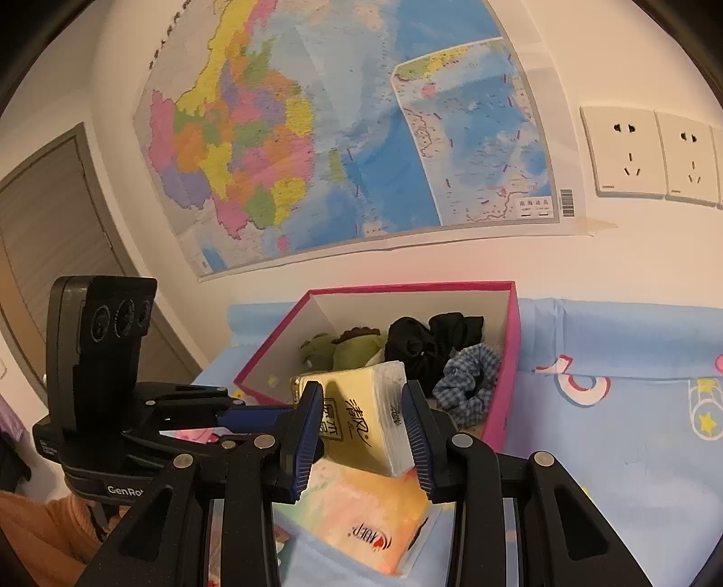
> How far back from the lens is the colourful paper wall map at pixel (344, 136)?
27.5 centimetres.
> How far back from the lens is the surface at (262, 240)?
47.5 centimetres.
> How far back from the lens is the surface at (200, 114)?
34.6 centimetres.
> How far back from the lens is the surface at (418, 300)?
31.5 centimetres.
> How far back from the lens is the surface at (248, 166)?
37.7 centimetres.
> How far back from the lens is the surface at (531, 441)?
20.7 centimetres.
